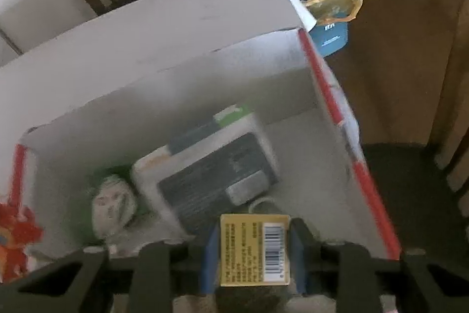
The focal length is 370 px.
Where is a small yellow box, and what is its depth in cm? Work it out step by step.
Location: (254, 257)
Edge pixels: (254, 285), (255, 214)
Size in the image = √((255 − 254)² + (285 − 214)²) = 71 px
Actual size ≈ 2.7 cm
Distance = focal length × actual size / size in the image = 370 × 2.7 / 71 = 14.1 cm
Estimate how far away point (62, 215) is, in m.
0.317
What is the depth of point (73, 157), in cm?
32.7
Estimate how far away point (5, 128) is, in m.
0.481
